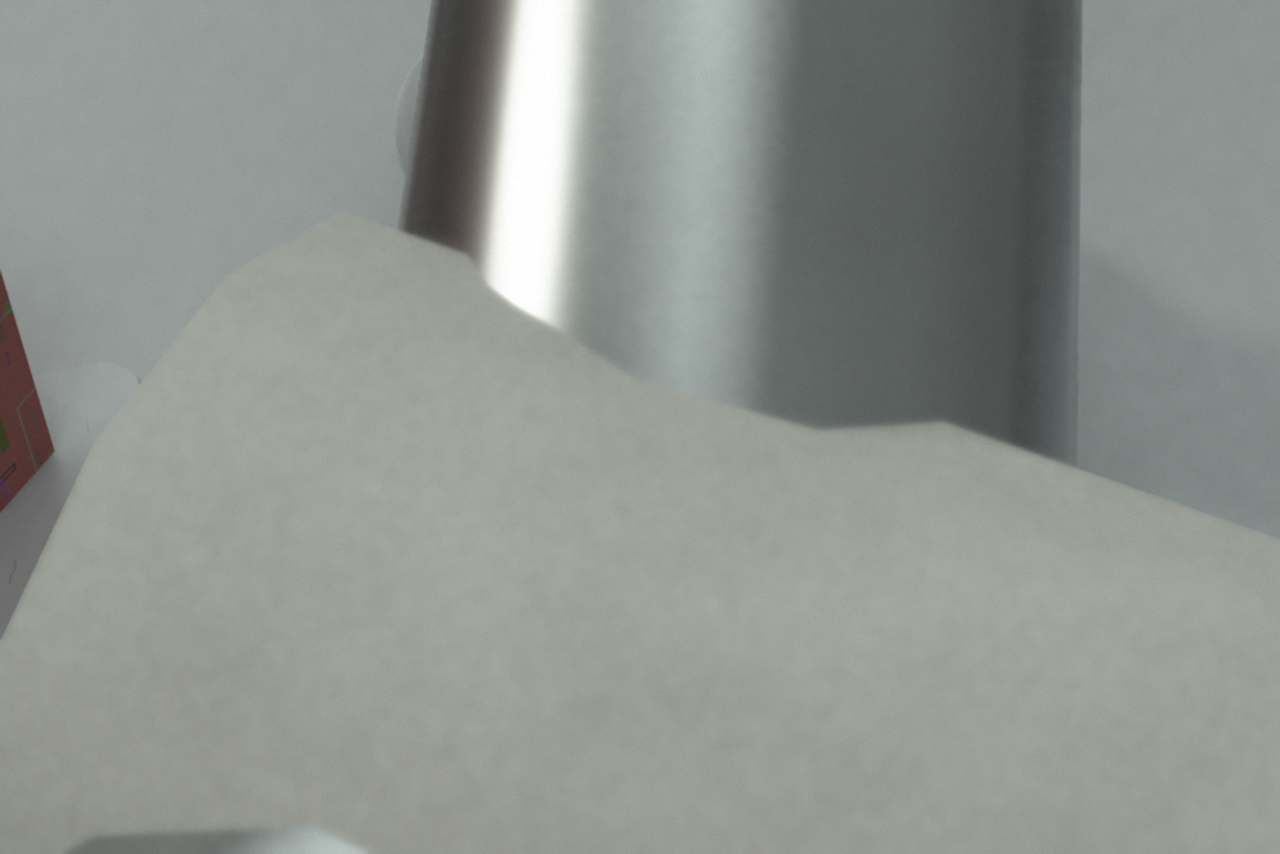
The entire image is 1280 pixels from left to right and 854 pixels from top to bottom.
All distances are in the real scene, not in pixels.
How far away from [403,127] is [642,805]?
45.8 cm

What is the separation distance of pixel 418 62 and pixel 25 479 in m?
0.139

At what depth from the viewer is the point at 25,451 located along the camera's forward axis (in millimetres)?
555

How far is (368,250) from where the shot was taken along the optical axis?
171mm

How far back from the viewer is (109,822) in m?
0.149

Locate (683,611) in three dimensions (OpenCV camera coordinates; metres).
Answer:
(0.003, 0.011, 0.145)

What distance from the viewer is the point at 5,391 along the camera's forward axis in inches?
21.17

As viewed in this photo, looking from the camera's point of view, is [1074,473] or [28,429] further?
[28,429]

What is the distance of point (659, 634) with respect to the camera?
14.4cm

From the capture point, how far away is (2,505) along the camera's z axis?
1.821 ft

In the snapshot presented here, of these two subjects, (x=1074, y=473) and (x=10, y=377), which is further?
(x=10, y=377)

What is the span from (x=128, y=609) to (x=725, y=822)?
1.58 inches

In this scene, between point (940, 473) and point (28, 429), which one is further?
point (28, 429)

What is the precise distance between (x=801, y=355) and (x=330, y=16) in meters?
0.528

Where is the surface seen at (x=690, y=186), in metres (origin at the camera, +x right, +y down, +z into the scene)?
(0.004, -0.017, 0.167)

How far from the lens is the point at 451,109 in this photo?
183 mm

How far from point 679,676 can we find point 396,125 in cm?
46.2

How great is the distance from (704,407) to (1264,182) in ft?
1.642

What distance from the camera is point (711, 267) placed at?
164mm

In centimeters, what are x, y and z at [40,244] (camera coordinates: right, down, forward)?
(-15.4, -4.7, 61.2)

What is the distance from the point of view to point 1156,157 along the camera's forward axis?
634mm
